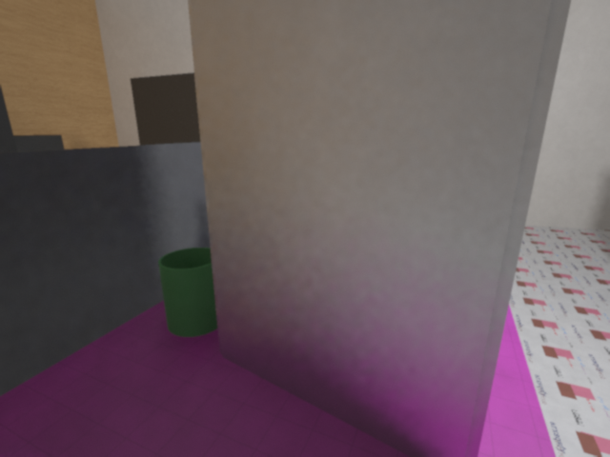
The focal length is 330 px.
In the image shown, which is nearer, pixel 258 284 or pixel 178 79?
pixel 258 284

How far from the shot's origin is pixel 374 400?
312mm

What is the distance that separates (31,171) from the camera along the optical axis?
0.58 m

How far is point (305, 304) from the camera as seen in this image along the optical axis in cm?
33.1

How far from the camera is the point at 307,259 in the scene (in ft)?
1.03

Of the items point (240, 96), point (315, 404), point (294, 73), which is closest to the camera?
point (294, 73)

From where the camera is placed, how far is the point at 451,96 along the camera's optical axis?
21.4cm

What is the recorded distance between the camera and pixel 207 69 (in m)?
0.33

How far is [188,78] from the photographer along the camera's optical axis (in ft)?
6.33

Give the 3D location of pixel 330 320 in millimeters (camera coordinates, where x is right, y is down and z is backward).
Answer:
(25, 90, -318)

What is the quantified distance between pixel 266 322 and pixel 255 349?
0.05 m

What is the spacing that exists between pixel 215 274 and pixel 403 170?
262mm

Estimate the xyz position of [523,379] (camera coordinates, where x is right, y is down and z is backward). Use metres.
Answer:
(0.268, 0.185, -0.399)

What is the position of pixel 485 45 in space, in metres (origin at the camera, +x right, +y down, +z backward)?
(0.109, -0.111, -0.197)

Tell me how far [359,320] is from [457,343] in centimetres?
8.2

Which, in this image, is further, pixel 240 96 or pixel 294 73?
pixel 240 96

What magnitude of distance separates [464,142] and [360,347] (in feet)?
0.65

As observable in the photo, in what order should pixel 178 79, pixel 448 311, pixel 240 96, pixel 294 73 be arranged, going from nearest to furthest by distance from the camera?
pixel 448 311, pixel 294 73, pixel 240 96, pixel 178 79

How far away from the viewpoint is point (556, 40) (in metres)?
0.18

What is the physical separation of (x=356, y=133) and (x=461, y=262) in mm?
125

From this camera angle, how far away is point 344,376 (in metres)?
0.33

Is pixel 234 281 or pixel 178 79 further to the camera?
pixel 178 79

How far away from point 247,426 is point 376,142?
306 millimetres
